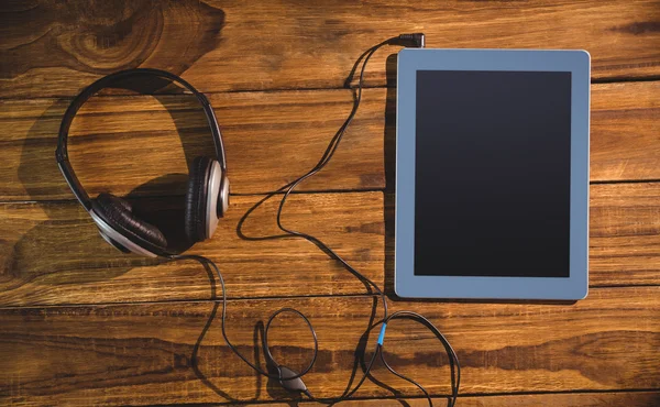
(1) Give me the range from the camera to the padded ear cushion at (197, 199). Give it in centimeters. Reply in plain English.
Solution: It's 75.3 cm away.
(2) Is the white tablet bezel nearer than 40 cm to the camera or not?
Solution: No.
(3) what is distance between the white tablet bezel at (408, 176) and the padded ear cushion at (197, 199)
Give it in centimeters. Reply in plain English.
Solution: approx 20.4 cm
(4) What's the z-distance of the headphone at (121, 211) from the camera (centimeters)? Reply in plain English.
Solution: The camera is 75.0 cm from the headphone at (121, 211).
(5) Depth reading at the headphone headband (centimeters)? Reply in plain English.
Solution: The camera is 78.3 cm from the headphone headband.
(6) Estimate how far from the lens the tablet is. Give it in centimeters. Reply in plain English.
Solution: Somewhere near 78.9 cm.
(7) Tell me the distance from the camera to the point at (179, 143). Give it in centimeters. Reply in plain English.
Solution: Looks like 81.2 cm.
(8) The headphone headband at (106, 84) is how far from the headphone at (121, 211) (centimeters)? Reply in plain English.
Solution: Around 12.8 cm, point to point.
